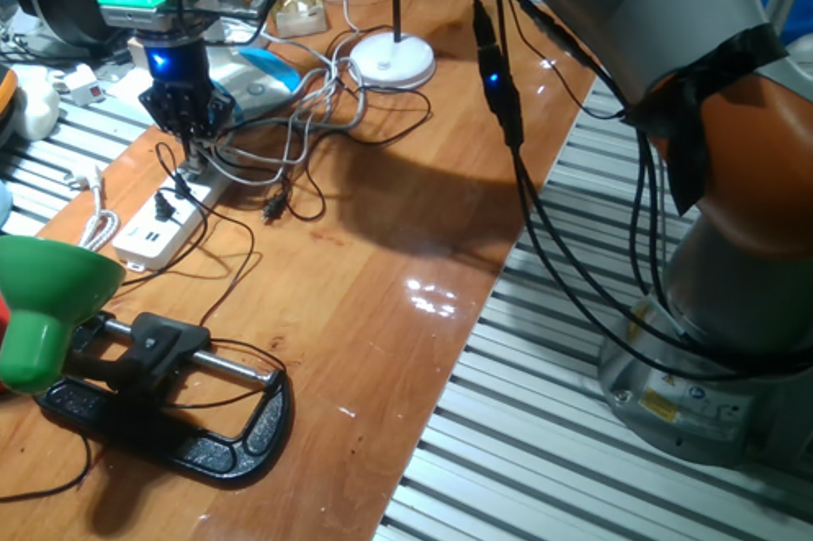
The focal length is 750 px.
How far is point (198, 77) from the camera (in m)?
0.944
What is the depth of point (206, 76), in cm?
95.6
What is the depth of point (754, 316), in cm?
65.5
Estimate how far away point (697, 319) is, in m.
0.677
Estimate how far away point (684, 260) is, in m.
0.694
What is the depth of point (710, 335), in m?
0.674
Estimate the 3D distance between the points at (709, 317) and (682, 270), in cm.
4.9
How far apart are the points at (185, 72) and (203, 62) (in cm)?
2.9
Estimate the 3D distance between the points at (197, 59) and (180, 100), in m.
0.068
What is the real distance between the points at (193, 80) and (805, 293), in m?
0.717
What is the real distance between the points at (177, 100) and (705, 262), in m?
0.663
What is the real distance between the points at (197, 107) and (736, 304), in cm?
67.3
